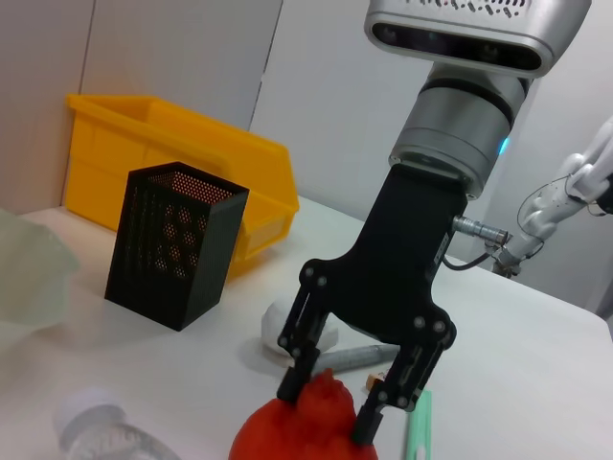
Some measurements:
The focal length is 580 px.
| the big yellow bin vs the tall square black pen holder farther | big yellow bin |
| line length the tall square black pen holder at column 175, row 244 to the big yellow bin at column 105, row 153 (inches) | 7 |
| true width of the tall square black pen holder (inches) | 4 |
